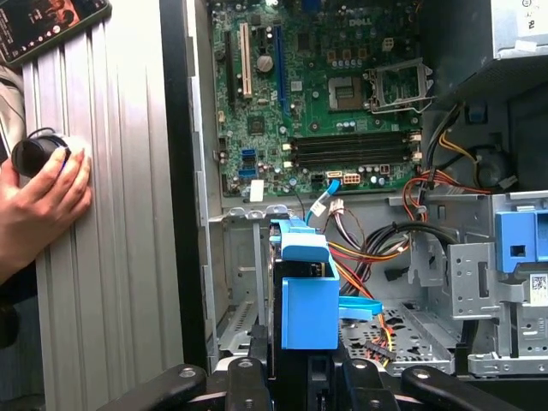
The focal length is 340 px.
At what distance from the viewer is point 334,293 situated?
0.117 m

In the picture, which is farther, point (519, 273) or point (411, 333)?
point (411, 333)

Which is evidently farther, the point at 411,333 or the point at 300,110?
the point at 300,110

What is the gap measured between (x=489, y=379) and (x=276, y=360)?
0.225 meters

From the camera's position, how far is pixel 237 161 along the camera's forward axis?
41.6cm

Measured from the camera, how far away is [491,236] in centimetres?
26.2

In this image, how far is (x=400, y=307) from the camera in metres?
0.411

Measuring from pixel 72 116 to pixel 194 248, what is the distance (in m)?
0.320

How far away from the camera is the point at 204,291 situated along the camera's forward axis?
272mm

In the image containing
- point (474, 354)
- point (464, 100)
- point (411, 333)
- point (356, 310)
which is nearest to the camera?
point (356, 310)

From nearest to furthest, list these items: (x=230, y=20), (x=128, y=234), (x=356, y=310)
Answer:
1. (x=356, y=310)
2. (x=230, y=20)
3. (x=128, y=234)

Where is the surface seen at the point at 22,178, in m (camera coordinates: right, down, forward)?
(-0.307, -0.039, 0.409)

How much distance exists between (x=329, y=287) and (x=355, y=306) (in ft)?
0.503

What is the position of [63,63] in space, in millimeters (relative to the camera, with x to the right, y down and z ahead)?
(-283, -197, 451)

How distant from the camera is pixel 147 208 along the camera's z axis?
1.479ft

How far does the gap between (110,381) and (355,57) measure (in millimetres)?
531

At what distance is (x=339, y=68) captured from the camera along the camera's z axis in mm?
402

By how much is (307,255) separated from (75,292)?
1.504ft

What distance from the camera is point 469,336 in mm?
278

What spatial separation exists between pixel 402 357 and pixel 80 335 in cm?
41.9

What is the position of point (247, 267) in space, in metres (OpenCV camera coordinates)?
(-0.034, 0.074, 0.435)

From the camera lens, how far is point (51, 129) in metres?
0.448

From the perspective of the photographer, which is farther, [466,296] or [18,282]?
[18,282]
